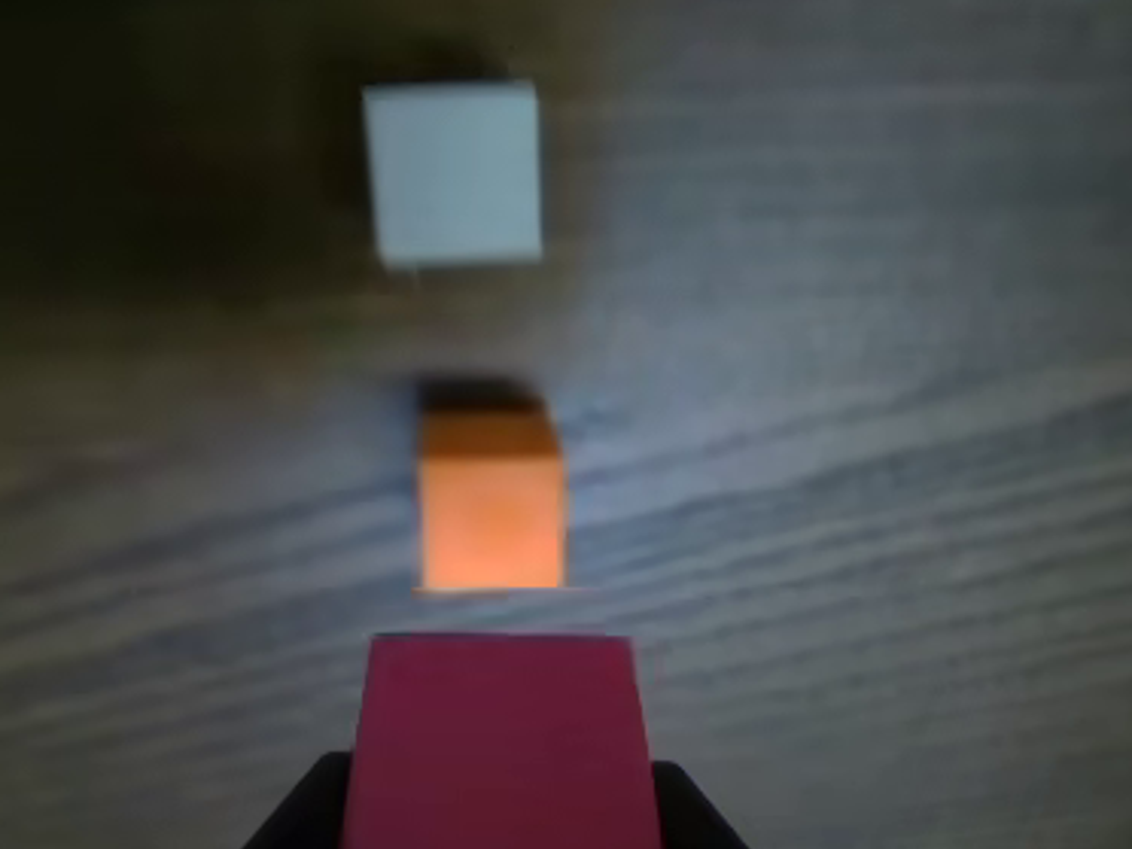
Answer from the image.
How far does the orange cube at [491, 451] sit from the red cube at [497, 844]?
Roughly 4.0in.
